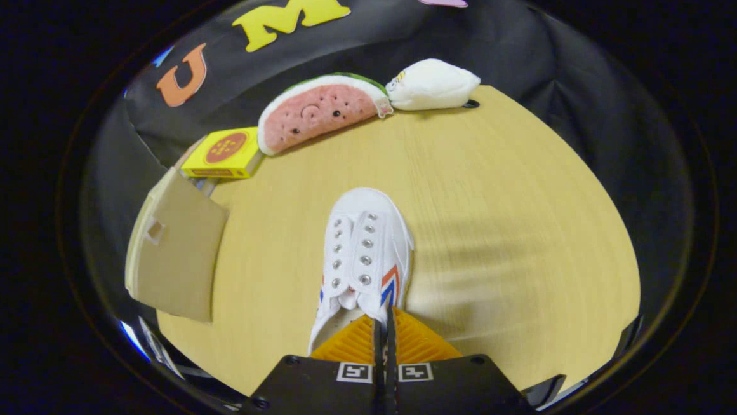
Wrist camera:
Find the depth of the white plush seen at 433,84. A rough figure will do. The camera is 0.30 m from the white plush seen at 433,84.
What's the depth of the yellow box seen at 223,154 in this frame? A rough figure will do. Around 0.40 m.
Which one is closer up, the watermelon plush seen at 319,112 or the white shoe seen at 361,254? The closer one is the white shoe.
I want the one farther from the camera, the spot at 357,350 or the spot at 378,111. Probably the spot at 378,111.
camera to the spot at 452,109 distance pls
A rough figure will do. 0.37 m.
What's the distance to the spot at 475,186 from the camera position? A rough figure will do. Approximately 0.23 m.
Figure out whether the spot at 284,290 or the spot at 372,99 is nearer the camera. The spot at 284,290, it seems.
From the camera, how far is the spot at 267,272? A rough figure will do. Depth: 0.24 m.
